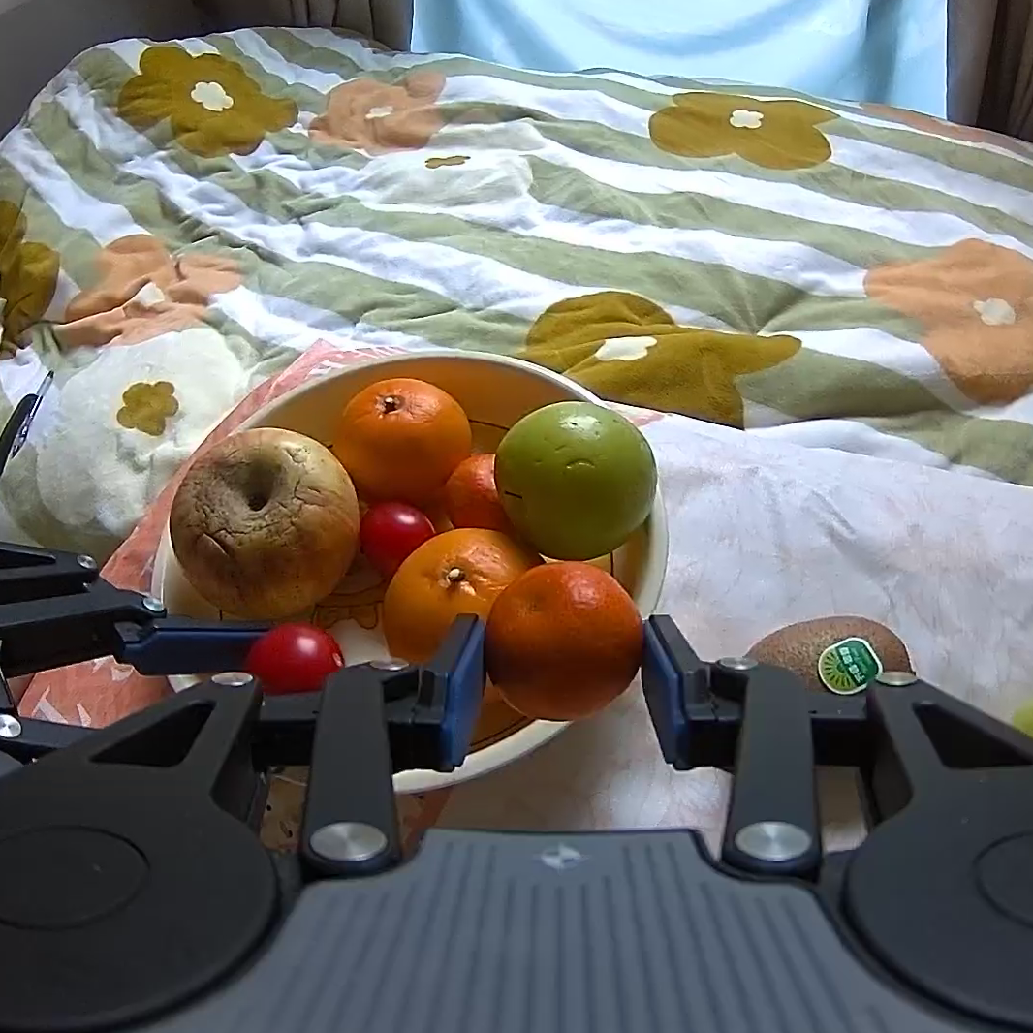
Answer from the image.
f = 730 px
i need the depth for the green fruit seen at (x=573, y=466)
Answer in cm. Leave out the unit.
23
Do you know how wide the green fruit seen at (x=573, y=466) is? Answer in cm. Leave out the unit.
5
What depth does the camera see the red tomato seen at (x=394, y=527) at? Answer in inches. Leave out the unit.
10
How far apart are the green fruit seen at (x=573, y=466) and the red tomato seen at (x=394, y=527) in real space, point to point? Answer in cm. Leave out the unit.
8
